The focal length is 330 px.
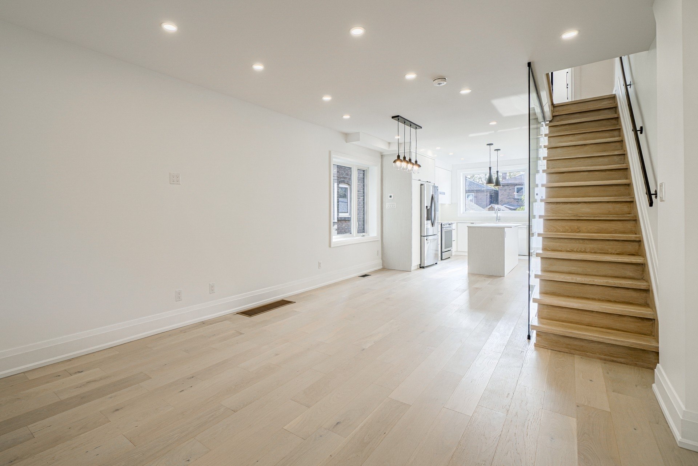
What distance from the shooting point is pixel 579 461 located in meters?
1.52

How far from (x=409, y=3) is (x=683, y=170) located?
5.98 feet

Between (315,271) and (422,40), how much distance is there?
3472 mm

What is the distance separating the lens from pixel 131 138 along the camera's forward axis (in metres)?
2.96

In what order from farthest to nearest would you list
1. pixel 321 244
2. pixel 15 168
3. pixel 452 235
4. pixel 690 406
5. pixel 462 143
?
pixel 452 235
pixel 462 143
pixel 321 244
pixel 15 168
pixel 690 406

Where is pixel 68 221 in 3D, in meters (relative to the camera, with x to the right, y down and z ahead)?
(-2.24, -0.09, 2.61)

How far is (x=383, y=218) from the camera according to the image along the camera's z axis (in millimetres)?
6742

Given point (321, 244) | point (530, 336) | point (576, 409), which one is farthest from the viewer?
point (321, 244)

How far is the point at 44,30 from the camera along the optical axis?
7.97ft

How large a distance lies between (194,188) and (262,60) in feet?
4.82

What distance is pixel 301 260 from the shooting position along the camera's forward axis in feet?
15.8

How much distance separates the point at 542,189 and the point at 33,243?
15.7 ft

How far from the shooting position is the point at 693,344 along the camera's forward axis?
163cm

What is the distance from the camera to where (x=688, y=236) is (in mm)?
1663

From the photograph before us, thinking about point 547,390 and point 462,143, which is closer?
point 547,390

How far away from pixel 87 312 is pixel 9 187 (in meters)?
1.09

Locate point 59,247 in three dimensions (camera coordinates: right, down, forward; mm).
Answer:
(-2281, 110, 2578)

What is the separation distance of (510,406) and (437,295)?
2.64 metres

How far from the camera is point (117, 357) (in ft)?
8.79

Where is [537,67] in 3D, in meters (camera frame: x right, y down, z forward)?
(1.81, -1.58, 3.12)

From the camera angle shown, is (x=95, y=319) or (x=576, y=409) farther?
(x=95, y=319)

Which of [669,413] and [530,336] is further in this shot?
[530,336]

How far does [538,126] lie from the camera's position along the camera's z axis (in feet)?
12.4
